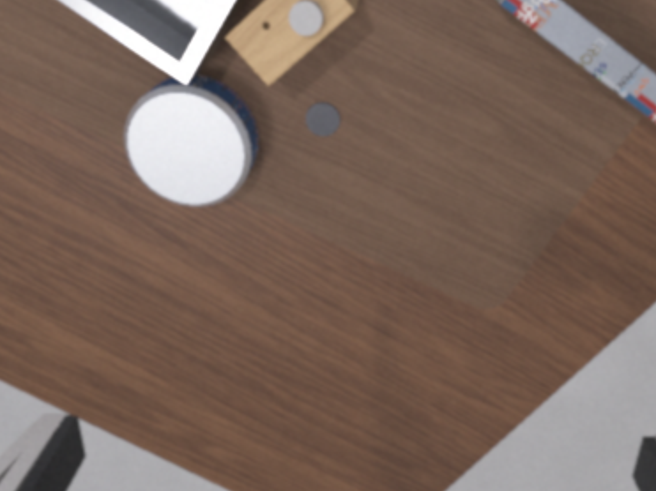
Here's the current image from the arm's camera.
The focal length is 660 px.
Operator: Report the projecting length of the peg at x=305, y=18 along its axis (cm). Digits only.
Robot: 0.9
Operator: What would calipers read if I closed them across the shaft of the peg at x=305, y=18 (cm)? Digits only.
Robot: 1.8
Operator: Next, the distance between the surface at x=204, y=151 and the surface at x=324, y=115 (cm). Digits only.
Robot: 8.4
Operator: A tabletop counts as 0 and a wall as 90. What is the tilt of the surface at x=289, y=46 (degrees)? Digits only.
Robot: 0
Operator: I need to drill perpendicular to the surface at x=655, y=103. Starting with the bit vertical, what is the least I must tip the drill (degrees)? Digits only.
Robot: 0
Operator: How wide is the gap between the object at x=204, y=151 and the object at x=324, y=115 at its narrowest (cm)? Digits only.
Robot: 3.4
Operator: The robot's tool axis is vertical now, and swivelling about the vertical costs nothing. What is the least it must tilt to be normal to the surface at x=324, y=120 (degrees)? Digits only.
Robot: 0
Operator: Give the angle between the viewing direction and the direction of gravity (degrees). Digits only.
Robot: 30
